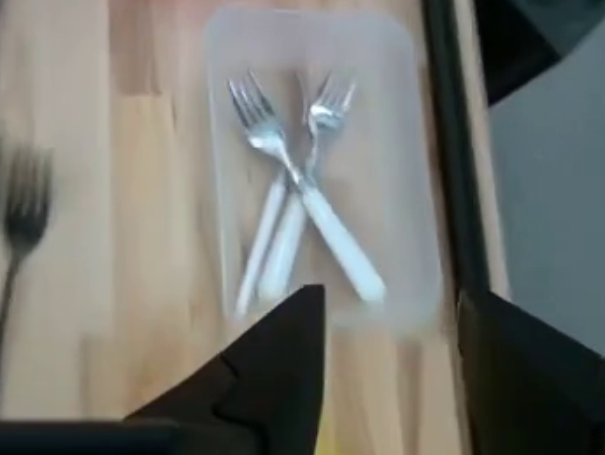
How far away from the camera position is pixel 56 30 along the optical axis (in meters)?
0.360

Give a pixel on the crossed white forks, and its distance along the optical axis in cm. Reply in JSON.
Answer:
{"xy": [293, 220], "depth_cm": 36.8}

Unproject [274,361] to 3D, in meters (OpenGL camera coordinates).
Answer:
(-0.003, -0.017, -0.074)

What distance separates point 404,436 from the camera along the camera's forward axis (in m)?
0.375

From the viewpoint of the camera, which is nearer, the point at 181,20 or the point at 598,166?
the point at 181,20

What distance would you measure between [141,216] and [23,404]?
0.404 ft

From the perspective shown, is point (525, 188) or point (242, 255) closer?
point (242, 255)

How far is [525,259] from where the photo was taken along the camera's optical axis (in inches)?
53.62

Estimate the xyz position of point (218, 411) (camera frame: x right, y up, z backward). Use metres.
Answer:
(-0.009, -0.020, -0.062)

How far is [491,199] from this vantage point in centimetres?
40.6

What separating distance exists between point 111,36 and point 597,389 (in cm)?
37.0

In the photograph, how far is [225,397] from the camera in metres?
0.064

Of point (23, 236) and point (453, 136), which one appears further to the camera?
point (453, 136)

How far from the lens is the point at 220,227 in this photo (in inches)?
14.47

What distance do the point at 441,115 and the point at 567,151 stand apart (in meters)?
1.204

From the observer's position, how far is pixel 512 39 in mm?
817

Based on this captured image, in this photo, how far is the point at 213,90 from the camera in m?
0.379

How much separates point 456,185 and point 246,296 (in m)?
0.167

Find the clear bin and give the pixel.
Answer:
(395, 158)
